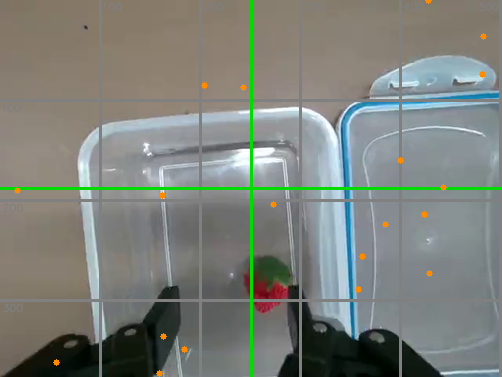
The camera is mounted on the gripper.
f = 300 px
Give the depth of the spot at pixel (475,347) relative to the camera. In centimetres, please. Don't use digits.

Twenty-two centimetres.

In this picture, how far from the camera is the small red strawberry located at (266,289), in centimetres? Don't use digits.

Twenty centimetres.

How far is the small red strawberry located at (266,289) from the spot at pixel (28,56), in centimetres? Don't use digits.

Twenty-three centimetres.

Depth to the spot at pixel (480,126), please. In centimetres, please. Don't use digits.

Twenty-one centimetres.

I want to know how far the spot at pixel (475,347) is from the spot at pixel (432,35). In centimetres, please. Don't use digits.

Twenty-two centimetres.

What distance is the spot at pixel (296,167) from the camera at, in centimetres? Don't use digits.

Twenty-one centimetres.

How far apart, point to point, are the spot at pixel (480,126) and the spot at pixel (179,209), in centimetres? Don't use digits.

Twenty-two centimetres.

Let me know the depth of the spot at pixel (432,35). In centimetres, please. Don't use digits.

Twenty-one centimetres.

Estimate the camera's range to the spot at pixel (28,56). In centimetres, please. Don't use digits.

Twenty-one centimetres.

